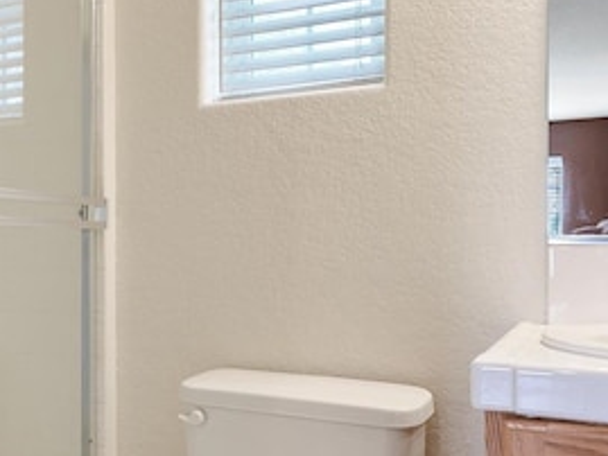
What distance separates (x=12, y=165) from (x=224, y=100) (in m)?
0.56

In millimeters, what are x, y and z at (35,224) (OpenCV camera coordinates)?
(-664, -7, 1778)

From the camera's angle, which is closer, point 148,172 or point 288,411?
point 288,411

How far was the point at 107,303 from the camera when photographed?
6.15 ft

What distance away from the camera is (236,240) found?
1771mm

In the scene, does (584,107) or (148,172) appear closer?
(584,107)

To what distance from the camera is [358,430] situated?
143 centimetres

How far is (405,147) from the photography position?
1.63 meters

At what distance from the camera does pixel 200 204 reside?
181 cm

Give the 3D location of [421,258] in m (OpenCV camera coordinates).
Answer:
(0.25, 0.07, 1.61)

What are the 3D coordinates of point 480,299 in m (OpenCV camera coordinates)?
(0.36, 0.15, 1.56)

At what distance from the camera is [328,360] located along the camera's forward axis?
1.68 m

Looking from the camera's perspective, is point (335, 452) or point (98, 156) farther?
point (98, 156)

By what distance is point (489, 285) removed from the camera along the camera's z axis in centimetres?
156

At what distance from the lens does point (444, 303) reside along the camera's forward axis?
1590mm

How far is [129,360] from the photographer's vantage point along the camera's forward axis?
1.88 metres

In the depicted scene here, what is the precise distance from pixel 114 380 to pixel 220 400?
48cm

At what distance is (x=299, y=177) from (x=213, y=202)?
0.23 m

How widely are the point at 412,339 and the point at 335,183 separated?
0.39 meters

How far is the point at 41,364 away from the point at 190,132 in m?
0.71

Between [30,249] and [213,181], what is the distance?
490 millimetres
